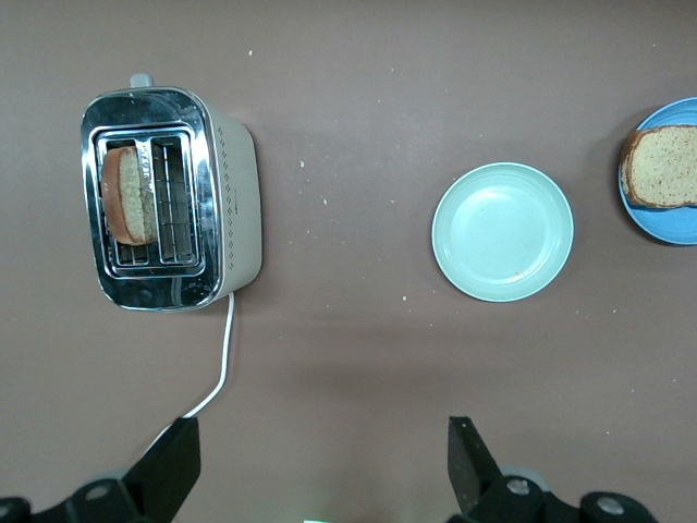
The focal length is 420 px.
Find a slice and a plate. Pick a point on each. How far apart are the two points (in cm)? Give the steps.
Slice: at (659, 155), depth ~ 55.6 cm
Plate: at (502, 233), depth ~ 61.1 cm
Offset in the image plane ~ 21.6 cm
Depth offset = 61.1 - 55.6 = 5.5 cm
Straight-line distance = sqrt(offset in the image plane**2 + depth offset**2) = sqrt(21.6**2 + 5.5**2) = 22.3 cm
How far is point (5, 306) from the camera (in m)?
0.687
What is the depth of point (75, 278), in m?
0.672
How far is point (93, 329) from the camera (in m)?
0.681
